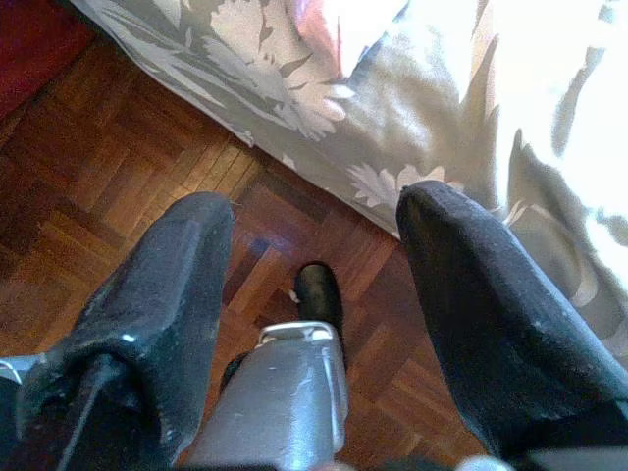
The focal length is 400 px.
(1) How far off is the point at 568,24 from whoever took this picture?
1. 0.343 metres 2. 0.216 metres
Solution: 2
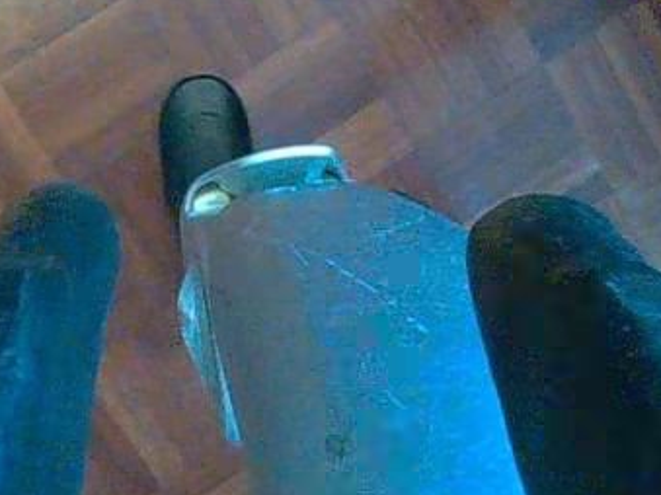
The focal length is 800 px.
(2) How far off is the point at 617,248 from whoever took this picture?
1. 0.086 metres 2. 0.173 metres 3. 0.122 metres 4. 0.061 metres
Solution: 1
